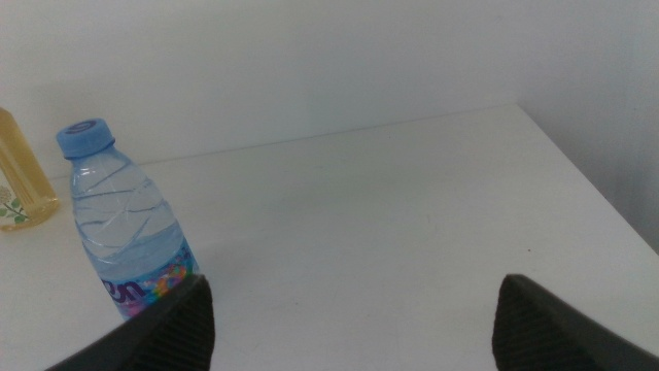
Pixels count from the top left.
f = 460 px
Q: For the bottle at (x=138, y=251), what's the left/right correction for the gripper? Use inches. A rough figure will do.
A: Left by 5in
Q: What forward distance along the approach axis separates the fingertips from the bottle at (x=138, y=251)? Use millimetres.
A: 189mm
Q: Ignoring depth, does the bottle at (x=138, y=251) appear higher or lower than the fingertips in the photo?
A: Higher
